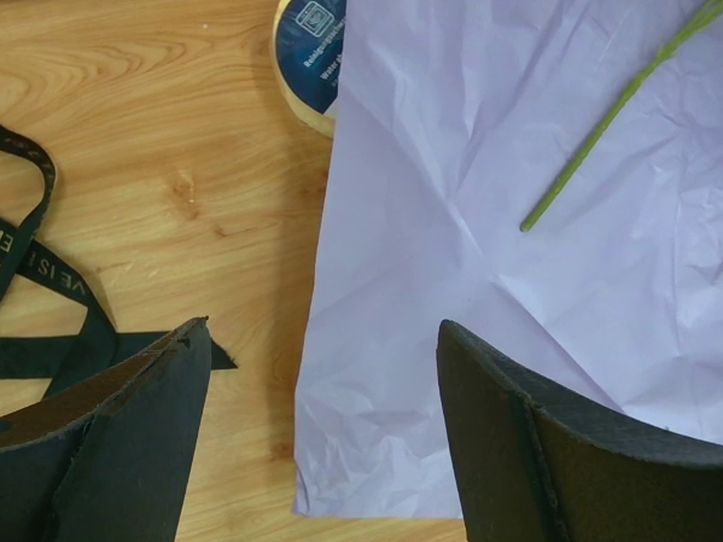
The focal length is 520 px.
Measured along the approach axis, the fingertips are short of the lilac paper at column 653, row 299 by 12.9 cm.
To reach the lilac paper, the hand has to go right.
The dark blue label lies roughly 23.0 cm from the fingertips.
